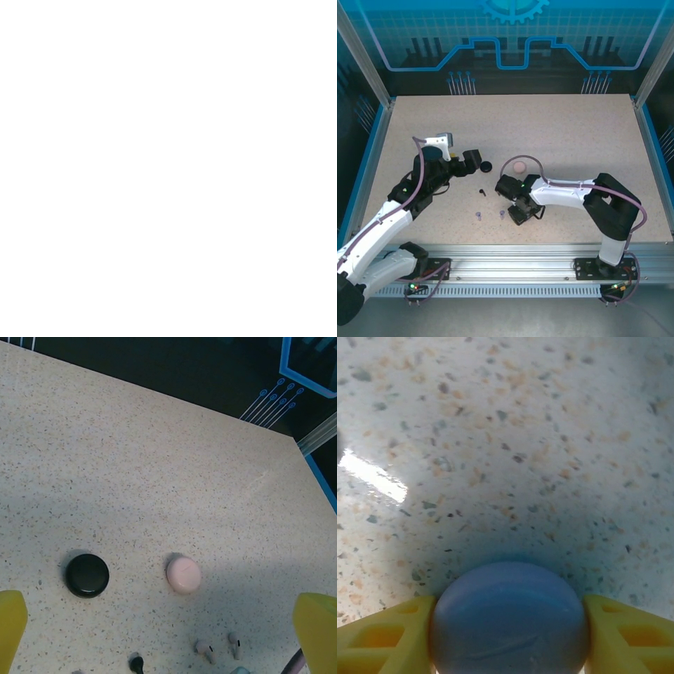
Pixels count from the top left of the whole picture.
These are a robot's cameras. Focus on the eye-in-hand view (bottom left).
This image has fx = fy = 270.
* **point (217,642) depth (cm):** 35.4
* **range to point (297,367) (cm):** 62.4
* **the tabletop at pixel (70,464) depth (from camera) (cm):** 37.9
